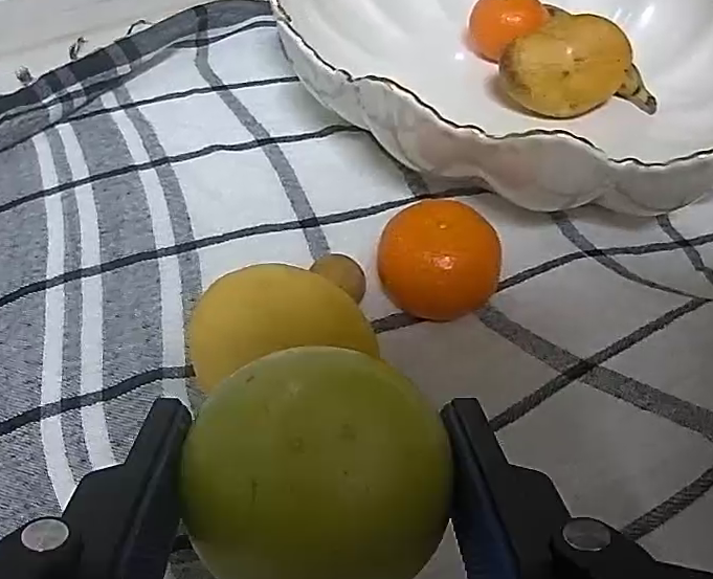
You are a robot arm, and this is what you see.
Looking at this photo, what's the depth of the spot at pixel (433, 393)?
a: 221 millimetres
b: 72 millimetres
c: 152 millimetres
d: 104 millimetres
a

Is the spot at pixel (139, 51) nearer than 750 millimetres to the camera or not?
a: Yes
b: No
a

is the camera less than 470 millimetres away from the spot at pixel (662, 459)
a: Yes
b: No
a

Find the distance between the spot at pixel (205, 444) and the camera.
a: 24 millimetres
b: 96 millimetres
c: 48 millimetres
b

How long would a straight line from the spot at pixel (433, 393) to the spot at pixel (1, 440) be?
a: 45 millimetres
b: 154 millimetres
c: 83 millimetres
b

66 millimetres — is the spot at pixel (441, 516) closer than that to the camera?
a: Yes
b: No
b

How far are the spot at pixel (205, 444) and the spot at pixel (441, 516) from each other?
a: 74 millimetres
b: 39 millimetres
b

